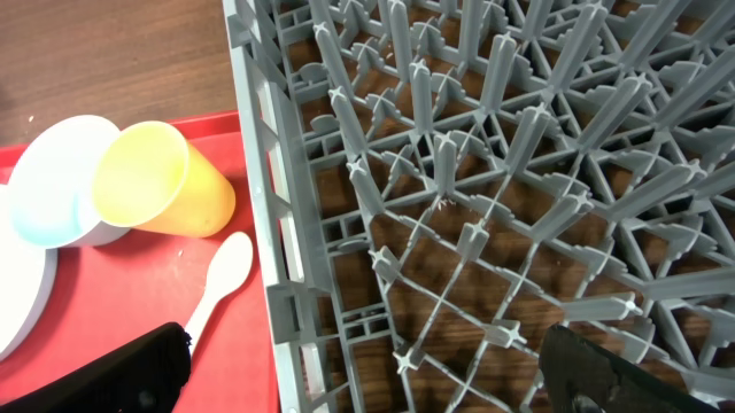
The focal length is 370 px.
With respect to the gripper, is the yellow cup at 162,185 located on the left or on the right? For the yellow cup at 162,185, it's left.
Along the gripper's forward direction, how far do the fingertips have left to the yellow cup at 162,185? Close to 208 mm.
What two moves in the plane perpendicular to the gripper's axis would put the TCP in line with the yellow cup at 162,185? You'd move 165 mm left and 39 mm down.
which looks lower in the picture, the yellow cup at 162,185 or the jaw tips The jaw tips are lower in the picture.
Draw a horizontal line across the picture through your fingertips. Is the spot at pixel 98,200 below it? No.
